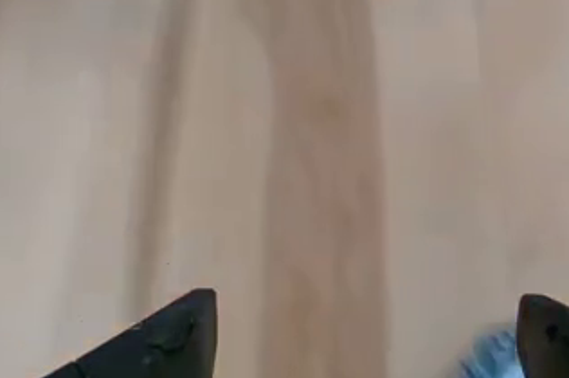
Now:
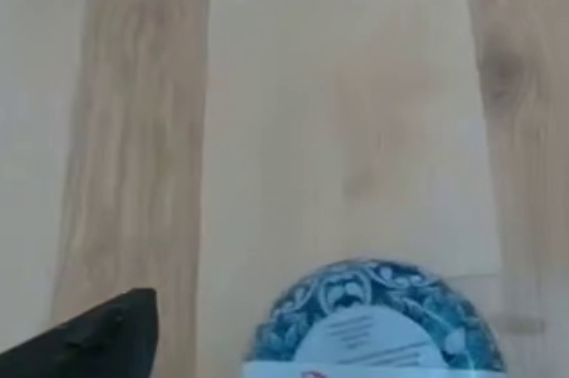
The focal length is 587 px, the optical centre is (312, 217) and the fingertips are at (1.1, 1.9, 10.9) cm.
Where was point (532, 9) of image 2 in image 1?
out of view
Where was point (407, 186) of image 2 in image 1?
[564, 259]
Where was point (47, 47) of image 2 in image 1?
[243, 136]
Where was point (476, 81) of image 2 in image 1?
out of view
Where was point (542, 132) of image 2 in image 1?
out of view
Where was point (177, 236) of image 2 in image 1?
[367, 299]
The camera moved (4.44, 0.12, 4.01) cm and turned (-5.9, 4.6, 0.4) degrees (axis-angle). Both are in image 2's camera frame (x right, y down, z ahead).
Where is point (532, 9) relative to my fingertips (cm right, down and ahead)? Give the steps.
Match in image 1: out of view, so can't triangulate
Estimated depth ≈ 18.6 cm
Right of the camera = (x - centre x) × depth / focal length = (532 - 312) × 18.6 / 587 = 7.0 cm
Down from the camera = (y - centre y) × depth / focal length = (9 - 217) × 18.6 / 587 = -6.6 cm
From the fingertips = (right, down, depth) - fingertips = (7.0, -6.6, 18.6) - (1.1, 1.9, 10.9) = (5.9, -8.5, 7.7) cm
Would the fingertips close on that exact spot? no
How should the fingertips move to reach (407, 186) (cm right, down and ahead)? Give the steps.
Match in image 1: (564, 259)
Lens distortion: small
Corrected for the turn = (564, 259) rotated by (5.9, -4.6, -0.4) degrees = (510, 197)
Disparity in x = 510 - 407 = 103 px
Pixels from centre = 510 - 312 = 198 px
Depth = (focal length × move right - pixels from centre × move ahead) / disparity = (587 × 4.44 - 198 × 4.01) / 103 = (2606.28 - 793.98) / 103 = 1812.3 / 103 = 17.6 cm
Right of the camera = (x - centre x) × depth / focal length = (407 - 312) × 17.6 / 587 = 2.8 cm
Down from the camera = (y - centre y) × depth / focal length = (186 - 217) × 17.6 / 587 = -0.9 cm
From the fingertips = (right, down, depth) - fingertips = (2.8, -0.9, 17.6) - (1.1, 1.9, 10.9) = (1.7, -2.8, 6.7) cm
Would the fingertips close on that exact spot? no
